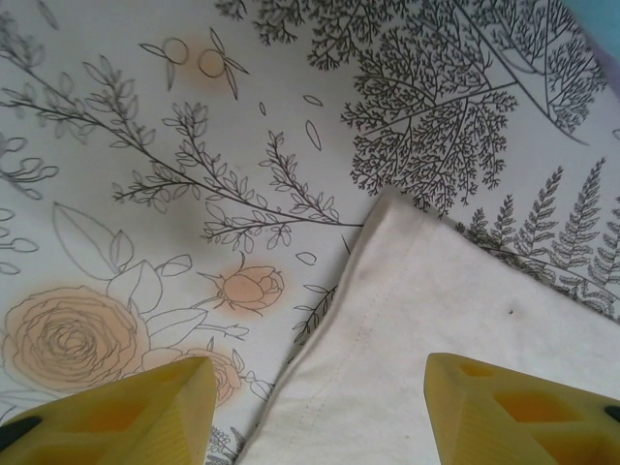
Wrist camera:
Where is the white cloth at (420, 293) left-right relative to the gripper fingers, and how far in cm? No need to be exact. Spell it out.
right: four centimetres

How far are the tips of the gripper jaws from the flowered table cover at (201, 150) in cm? No need to be exact. Spell it out.
seven centimetres

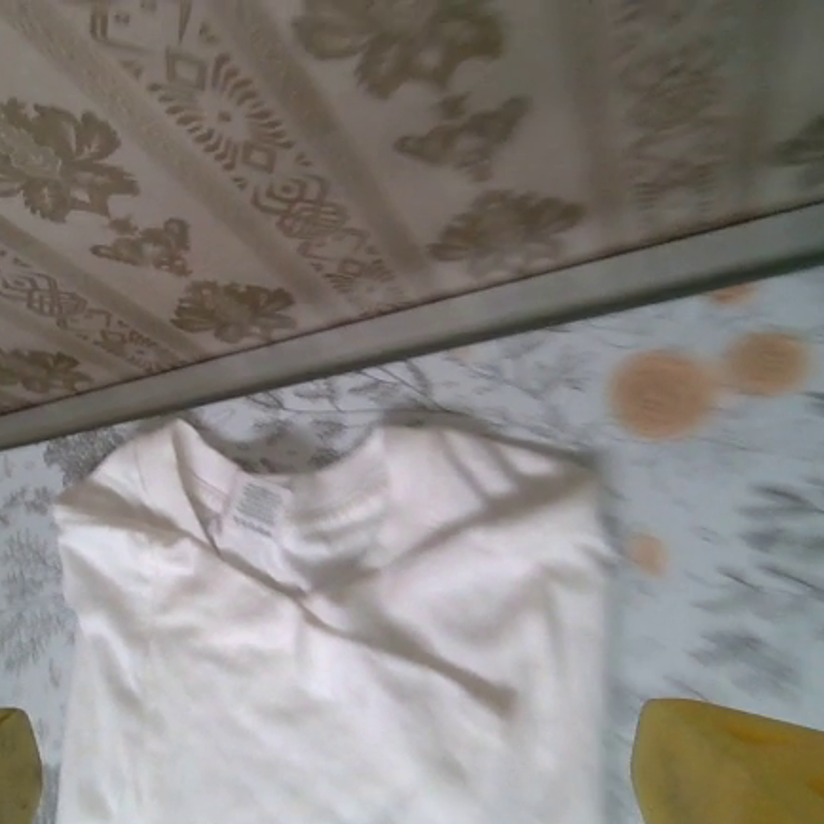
How far are the tips of the gripper jaws from the off-white cotton t-shirt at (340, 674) in cm? No need to be exact. Spell it out.
twenty-five centimetres

